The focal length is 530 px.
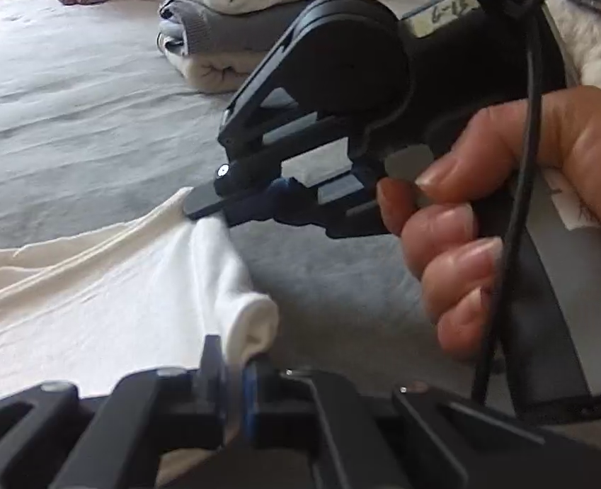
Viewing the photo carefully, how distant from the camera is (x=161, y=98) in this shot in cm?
49.4

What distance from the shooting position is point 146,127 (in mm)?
435

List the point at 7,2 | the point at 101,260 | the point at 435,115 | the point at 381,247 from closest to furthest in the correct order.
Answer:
the point at 435,115 → the point at 101,260 → the point at 381,247 → the point at 7,2

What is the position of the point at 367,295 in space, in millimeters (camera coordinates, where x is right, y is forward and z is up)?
(34, 262, -25)

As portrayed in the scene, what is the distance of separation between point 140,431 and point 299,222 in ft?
0.61

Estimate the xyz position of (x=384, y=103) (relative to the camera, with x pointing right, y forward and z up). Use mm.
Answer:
(31, 182, 49)

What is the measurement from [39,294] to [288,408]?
167 mm

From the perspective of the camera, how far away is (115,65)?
1.916 ft

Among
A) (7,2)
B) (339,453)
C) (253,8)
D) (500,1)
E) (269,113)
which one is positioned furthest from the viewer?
(7,2)

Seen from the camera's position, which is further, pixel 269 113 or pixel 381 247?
pixel 381 247

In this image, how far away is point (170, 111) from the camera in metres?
0.46

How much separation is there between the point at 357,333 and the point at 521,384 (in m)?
0.12

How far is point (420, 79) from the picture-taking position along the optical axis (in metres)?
0.17

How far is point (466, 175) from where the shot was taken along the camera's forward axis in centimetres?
14.4

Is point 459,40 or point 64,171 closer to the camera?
point 459,40

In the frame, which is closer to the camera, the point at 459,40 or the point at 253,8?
the point at 459,40

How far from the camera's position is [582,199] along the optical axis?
0.428 ft

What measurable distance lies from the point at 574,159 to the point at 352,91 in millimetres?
84

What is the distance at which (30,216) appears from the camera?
31.3 centimetres

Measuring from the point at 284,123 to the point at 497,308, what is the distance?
123mm

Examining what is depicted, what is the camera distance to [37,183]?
349 mm

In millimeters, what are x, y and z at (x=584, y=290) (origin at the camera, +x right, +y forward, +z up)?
(70, 117, -12)

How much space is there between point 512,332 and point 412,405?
52 millimetres
